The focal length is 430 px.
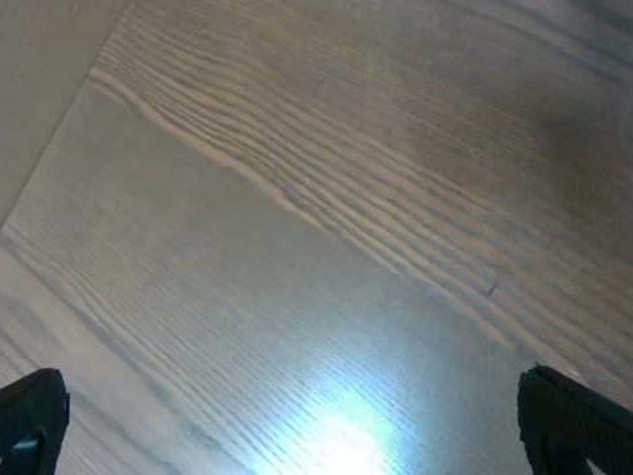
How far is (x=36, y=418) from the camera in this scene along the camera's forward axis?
0.263 ft

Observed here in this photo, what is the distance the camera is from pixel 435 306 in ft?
1.014

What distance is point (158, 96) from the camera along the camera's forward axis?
0.393 meters

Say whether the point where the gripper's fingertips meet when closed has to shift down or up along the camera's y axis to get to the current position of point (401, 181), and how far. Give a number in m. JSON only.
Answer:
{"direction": "up", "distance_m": 0.076}

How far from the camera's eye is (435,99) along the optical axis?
1.064 ft

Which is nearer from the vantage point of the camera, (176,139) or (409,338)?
(409,338)

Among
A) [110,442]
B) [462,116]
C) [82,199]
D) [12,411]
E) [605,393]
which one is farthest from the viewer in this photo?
[82,199]

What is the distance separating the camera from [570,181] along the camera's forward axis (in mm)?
293

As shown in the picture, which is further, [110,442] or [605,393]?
[110,442]

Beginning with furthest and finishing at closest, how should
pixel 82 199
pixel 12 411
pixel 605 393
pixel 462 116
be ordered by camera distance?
pixel 82 199 > pixel 462 116 > pixel 605 393 > pixel 12 411

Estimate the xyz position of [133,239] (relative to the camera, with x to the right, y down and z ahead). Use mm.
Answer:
(-166, 2, 385)

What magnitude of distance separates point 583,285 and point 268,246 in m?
0.226

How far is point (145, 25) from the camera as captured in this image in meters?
0.407

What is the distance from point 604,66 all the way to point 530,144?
0.070 metres

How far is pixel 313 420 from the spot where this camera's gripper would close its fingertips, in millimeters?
252

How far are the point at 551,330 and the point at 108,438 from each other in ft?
1.213

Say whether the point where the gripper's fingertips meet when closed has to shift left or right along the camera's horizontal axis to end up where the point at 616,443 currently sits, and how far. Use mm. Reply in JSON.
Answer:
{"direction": "right", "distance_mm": 49}

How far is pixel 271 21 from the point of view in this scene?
37.0cm

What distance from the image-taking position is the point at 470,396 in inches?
11.68

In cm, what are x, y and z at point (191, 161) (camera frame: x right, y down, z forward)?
(-11.1, -6.7, 37.7)

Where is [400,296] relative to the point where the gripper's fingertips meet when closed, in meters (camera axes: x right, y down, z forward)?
(0.065, 0.009, 0.221)

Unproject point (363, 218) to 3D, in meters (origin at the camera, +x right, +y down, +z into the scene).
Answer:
(0.036, -0.015, 0.330)

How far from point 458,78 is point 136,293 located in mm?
321

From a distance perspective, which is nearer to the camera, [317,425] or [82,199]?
[317,425]

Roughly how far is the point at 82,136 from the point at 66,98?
4.3 cm

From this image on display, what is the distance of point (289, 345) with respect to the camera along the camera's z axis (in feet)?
1.101

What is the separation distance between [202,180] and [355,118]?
141 mm
